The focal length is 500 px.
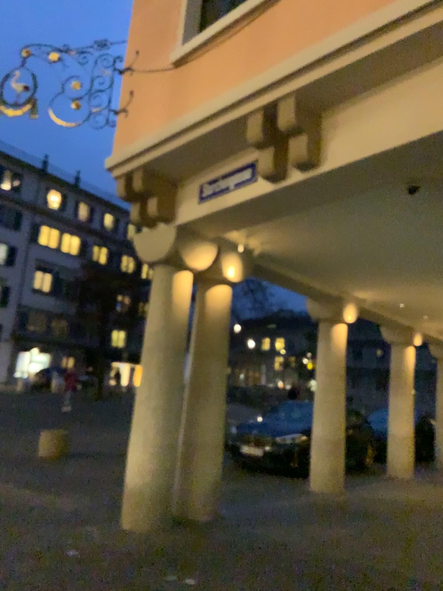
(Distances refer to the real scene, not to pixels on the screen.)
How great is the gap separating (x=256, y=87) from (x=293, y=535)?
4.01m

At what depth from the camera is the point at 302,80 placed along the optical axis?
11.2 ft

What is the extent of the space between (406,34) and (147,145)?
2601 millimetres

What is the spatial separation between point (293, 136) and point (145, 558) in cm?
347

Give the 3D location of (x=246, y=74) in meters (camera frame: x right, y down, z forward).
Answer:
(0.21, -1.68, 3.90)

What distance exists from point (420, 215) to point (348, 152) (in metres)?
1.37

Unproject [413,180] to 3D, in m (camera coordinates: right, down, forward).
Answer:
(1.44, -0.81, 3.72)

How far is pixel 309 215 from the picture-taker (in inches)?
178

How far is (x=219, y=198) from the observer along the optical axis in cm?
460

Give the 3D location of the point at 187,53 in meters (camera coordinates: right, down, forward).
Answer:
(-0.32, -2.24, 4.74)

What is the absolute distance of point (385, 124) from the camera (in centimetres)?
330

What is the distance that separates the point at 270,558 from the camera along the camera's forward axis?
4.15 metres

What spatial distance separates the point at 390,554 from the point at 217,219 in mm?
3394

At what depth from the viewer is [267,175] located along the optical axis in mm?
3961

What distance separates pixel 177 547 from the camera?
4.34 m

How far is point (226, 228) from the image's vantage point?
493cm

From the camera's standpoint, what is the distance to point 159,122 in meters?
4.83
